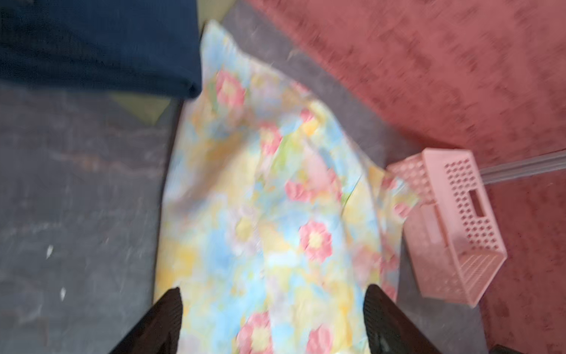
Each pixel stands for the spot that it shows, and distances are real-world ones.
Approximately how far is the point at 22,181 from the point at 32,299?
0.07m

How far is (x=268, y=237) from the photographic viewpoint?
0.939 ft

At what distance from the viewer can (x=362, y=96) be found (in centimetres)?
56.4

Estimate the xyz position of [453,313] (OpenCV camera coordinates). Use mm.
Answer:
(367, 272, 580)

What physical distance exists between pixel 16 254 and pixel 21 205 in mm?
30

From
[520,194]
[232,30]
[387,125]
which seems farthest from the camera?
[520,194]

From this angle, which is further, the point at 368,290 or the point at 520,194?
the point at 520,194

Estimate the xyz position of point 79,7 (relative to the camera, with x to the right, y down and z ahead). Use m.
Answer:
(-0.145, -0.113, 0.164)

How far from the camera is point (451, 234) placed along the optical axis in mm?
691

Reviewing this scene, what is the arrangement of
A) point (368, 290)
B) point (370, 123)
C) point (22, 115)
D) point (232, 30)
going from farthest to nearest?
1. point (370, 123)
2. point (232, 30)
3. point (22, 115)
4. point (368, 290)

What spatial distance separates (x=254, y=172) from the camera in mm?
287

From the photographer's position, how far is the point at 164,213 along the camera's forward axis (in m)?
0.23

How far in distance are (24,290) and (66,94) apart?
137 mm

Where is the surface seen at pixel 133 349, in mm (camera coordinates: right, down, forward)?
(-39, 42, 68)

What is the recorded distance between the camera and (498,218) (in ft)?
2.48

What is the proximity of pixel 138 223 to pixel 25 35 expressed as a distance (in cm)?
15.5

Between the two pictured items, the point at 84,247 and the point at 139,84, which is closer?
the point at 84,247

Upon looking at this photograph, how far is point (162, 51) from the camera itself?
19.8 cm

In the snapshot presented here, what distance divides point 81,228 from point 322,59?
453 mm

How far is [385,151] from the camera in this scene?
551 mm

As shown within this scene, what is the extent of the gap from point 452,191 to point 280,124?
24.40 inches

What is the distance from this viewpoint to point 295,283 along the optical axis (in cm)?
29.2

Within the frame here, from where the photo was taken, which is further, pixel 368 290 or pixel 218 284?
pixel 218 284
